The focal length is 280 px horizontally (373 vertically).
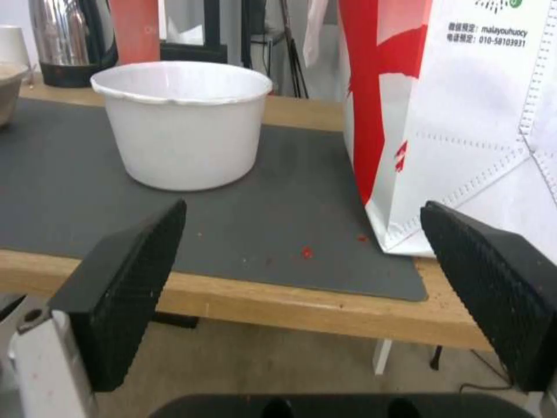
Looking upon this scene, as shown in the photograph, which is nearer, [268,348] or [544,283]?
[544,283]

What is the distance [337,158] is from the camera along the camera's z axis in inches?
18.90

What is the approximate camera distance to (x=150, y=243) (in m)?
0.089

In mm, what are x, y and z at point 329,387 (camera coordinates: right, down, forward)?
(186, 503, 1056)

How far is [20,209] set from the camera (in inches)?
11.76

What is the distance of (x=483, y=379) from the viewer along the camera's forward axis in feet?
3.712

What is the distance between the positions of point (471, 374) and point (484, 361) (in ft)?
0.315

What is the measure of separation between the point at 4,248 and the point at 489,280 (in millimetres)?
351

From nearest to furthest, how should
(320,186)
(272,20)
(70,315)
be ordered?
1. (70,315)
2. (320,186)
3. (272,20)

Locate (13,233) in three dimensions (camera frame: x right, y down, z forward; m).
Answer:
(-0.254, 0.017, 0.267)

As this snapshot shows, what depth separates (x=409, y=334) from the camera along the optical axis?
0.727 feet

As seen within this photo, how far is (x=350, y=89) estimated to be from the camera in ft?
1.070

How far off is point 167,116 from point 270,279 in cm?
17.4

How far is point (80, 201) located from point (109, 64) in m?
0.597

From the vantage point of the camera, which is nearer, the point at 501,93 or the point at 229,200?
the point at 501,93

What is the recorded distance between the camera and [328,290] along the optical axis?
23.5 centimetres

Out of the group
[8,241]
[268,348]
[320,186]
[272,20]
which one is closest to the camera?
[8,241]

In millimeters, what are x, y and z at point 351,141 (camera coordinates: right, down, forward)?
(86, -60, 338)

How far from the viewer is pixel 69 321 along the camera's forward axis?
63 mm

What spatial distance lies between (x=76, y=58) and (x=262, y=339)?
3.134ft

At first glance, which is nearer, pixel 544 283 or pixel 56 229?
pixel 544 283

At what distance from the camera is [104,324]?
0.067 meters

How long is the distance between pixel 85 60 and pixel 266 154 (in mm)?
602
